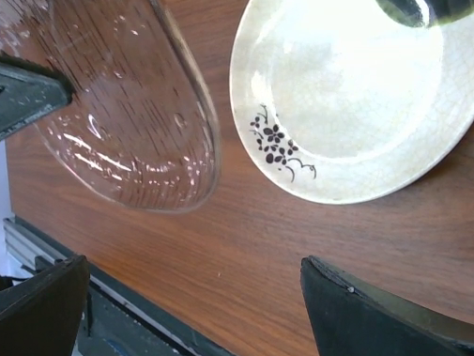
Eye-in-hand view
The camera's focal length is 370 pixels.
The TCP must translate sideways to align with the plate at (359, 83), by 9.2 centimetres right.
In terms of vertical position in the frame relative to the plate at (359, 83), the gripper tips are further down.
